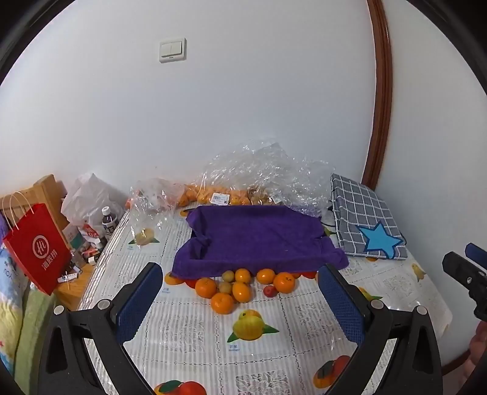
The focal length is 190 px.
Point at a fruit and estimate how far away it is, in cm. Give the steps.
Location: (264, 276)
Endpoints: (256, 276), (275, 276)
Apparent size = 275 − 256 = 19 px
True size ≈ 3.7 cm
Distance = focal length × true size / apparent size = 190 × 3.7 / 19 = 37.0 cm
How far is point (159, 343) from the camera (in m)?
0.23
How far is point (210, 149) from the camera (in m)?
0.61
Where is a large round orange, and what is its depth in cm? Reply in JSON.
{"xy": [205, 287], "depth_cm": 31.3}
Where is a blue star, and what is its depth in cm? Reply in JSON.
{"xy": [377, 238], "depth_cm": 43.2}
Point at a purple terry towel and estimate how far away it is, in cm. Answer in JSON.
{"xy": [230, 238], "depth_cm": 46.4}
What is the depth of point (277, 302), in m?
0.32
